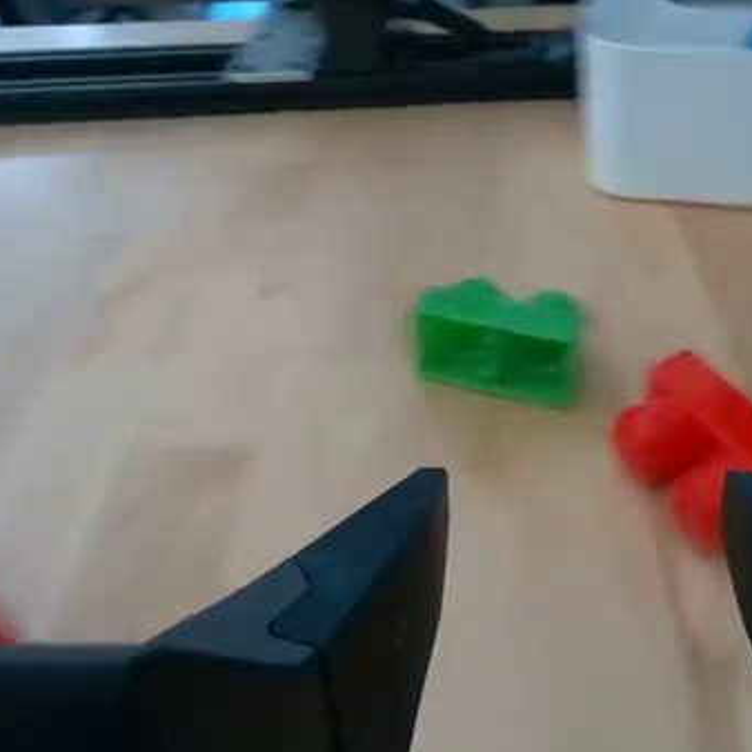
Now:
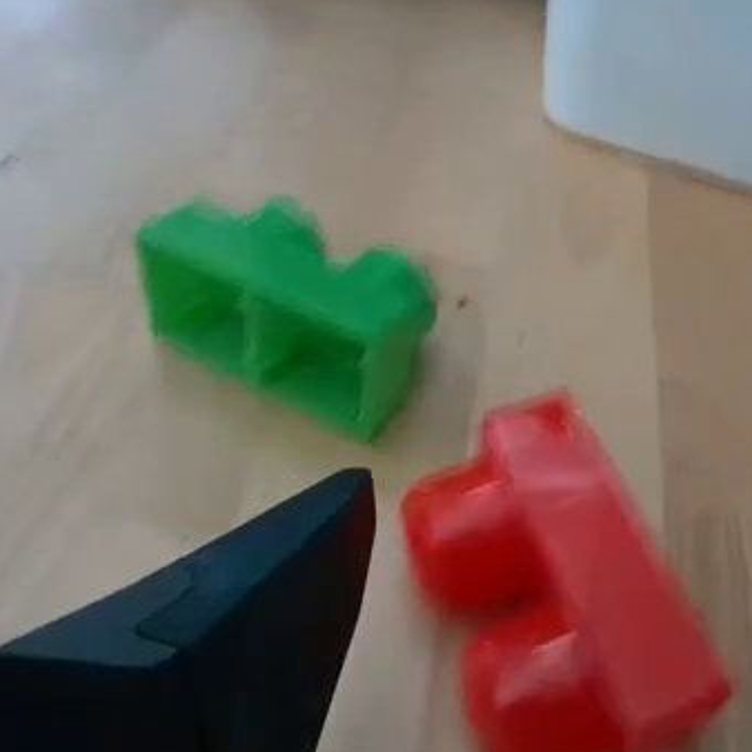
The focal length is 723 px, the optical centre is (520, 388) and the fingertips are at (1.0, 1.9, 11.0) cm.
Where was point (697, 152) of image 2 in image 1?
[705, 192]
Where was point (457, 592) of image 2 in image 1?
[661, 466]
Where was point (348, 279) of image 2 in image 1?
[539, 312]
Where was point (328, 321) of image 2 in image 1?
[543, 338]
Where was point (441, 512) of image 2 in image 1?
[640, 425]
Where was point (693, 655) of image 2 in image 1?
out of view
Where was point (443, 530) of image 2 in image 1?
[644, 434]
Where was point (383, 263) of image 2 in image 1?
[554, 299]
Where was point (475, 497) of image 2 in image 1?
[658, 411]
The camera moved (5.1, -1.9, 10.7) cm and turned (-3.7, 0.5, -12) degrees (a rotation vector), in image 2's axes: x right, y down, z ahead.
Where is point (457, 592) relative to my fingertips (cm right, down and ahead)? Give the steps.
In image 1: (661, 466)
Lens distortion: small
With the camera's turn undone = (661, 466) rotated by (3.7, -0.5, 12) degrees = (639, 446)
Shift in x = 639 - 457 = 182 px
Pixels from centre = 639 - 520 = 119 px
Depth = (focal length * move right - pixels from centre * move ahead) / shift = (723 * 5.1 - 119 * 10.7) / 182 = (3687.3 - 1273.3) / 182 = 2414 / 182 = 13.3 cm
Right of the camera = (x - centre x) * depth / focal length = (457 - 520) * 13.3 / 723 = -1.2 cm
Down from the camera = (y - centre y) * depth / focal length = (592 - 388) * 13.3 / 723 = 3.8 cm
From the fingertips = (right, down, depth) - fingertips = (-1.2, 3.8, 13.3) - (1.0, 1.9, 11.0) = (-2.2, 1.9, 2.3) cm
Is that point where the fingertips would close? no
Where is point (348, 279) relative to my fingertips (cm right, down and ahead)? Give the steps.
In image 1: (539, 312)
Lens distortion: small
With the camera's turn undone = (539, 312) rotated by (3.7, -0.5, 12) degrees = (553, 270)
Shift in x = 553 - 348 = 205 px
Pixels from centre = 553 - 520 = 33 px
Depth = (focal length * move right - pixels from centre * move ahead) / shift = (723 * 5.1 - 33 * 10.7) / 205 = (3687.3 - 353.1) / 205 = 3334.2 / 205 = 16.3 cm
Right of the camera = (x - centre x) * depth / focal length = (348 - 520) * 16.3 / 723 = -3.9 cm
Down from the camera = (y - centre y) * depth / focal length = (279 - 388) * 16.3 / 723 = -2.5 cm
From the fingertips = (right, down, depth) - fingertips = (-3.9, -2.5, 16.3) - (1.0, 1.9, 11.0) = (-4.9, -4.4, 5.3) cm
Is that point where the fingertips would close? no
